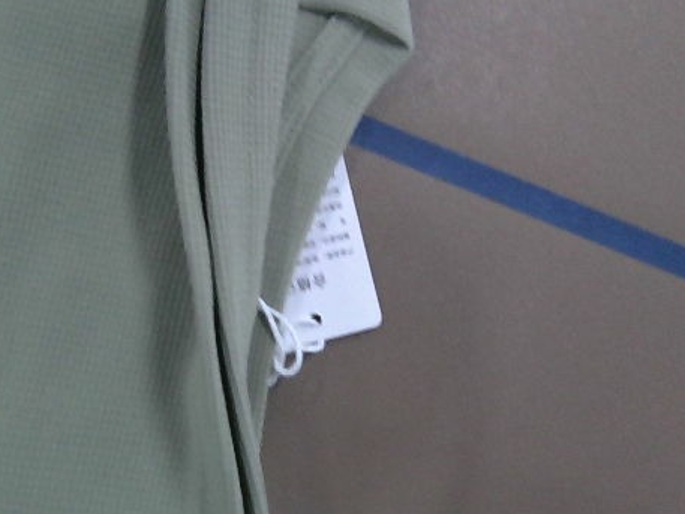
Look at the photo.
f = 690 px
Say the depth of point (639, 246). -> 23 centimetres
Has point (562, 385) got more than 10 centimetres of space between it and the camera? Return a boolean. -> true
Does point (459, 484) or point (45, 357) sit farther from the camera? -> point (459, 484)
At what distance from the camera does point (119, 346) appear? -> 19 centimetres
